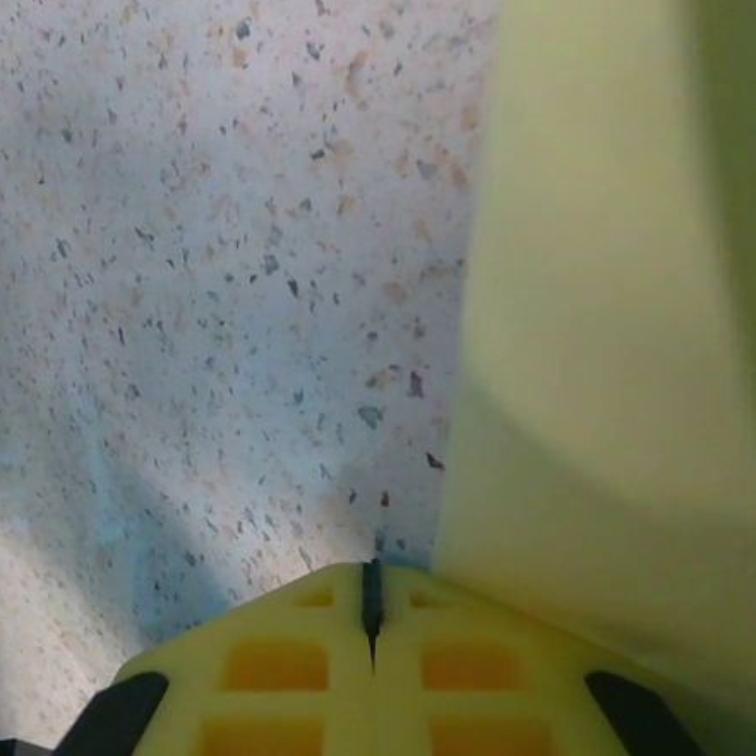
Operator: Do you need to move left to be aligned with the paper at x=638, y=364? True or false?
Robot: False
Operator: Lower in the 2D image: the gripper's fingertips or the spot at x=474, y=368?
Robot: The gripper's fingertips
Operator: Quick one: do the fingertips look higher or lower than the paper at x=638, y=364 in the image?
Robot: Lower
